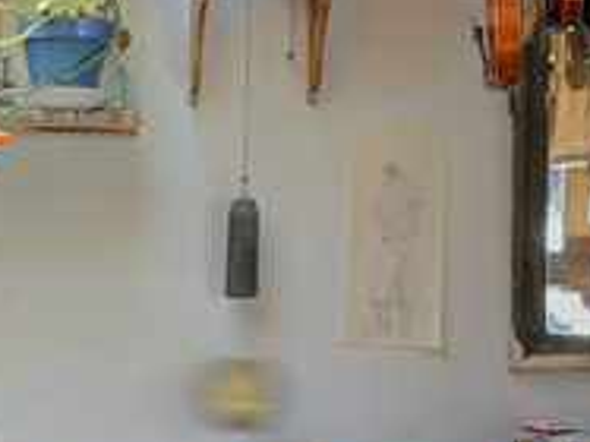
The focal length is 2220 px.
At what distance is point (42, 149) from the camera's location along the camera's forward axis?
6418 mm

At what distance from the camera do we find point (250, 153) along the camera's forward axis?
257 inches

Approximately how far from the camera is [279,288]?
21.5 ft

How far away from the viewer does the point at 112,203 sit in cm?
647

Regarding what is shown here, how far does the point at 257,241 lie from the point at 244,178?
0.60 ft

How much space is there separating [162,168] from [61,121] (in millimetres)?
545

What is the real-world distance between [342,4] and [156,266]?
90cm

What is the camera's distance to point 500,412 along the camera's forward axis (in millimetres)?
6648

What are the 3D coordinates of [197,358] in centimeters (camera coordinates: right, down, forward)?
(-28, 39, 652)

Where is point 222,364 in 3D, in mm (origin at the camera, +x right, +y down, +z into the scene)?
(-208, 411, 6529)

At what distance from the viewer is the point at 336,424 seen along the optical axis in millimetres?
6575

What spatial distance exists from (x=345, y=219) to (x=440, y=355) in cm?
47

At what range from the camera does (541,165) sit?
21.7ft

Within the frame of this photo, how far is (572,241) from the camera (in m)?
6.64

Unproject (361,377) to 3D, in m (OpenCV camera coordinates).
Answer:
(0.18, 0.45, 6.59)

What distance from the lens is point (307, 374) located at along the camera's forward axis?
656 cm

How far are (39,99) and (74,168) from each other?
505 millimetres
